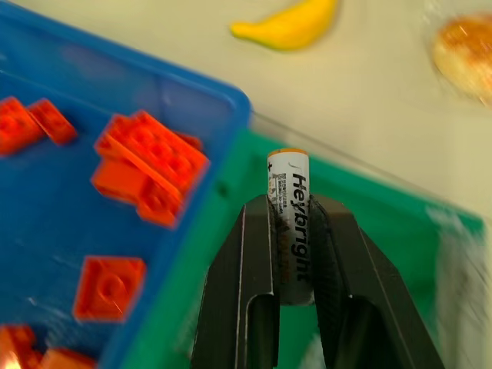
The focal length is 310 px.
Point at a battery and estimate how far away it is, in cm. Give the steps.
Pixel: (287, 163)
Edge pixels: (287, 148), (292, 304)
Span in pixels = √((292 − 287)² + (304 − 148)²) = 156 px
Real span ≈ 4.5 cm
Distance from the camera = focal length × real span / span in pixels = 310 × 4.5 / 156 = 8.9 cm
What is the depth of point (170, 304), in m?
0.113
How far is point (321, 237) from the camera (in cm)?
7.4
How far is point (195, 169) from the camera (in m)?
0.188
